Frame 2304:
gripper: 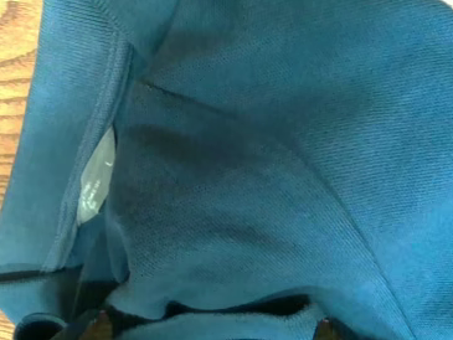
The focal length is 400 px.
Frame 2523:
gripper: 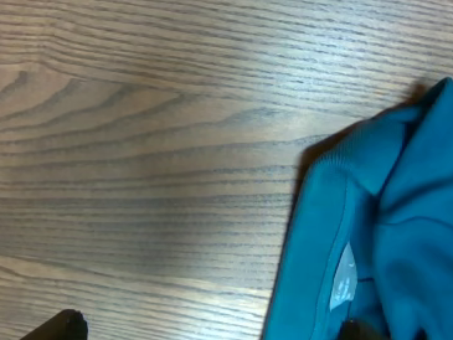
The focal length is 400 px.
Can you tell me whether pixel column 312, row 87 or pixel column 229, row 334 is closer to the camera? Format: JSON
{"result": "pixel column 312, row 87"}

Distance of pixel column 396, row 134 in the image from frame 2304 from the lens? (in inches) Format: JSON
{"result_in": 6.0}

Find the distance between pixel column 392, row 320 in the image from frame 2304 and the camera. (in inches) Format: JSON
{"result_in": 6.9}

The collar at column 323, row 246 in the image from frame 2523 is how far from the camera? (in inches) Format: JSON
{"result_in": 9.8}

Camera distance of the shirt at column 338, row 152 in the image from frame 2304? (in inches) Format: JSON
{"result_in": 6.0}

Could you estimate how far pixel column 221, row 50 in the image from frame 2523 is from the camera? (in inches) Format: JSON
{"result_in": 9.2}

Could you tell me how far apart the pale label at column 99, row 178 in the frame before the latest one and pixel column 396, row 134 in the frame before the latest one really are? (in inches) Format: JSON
{"result_in": 4.9}

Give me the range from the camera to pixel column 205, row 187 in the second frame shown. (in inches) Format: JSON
{"result_in": 9.9}

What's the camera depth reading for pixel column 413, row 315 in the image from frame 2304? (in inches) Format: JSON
{"result_in": 6.9}

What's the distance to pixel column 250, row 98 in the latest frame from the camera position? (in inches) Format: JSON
{"result_in": 9.4}

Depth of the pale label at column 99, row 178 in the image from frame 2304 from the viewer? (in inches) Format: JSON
{"result_in": 7.1}

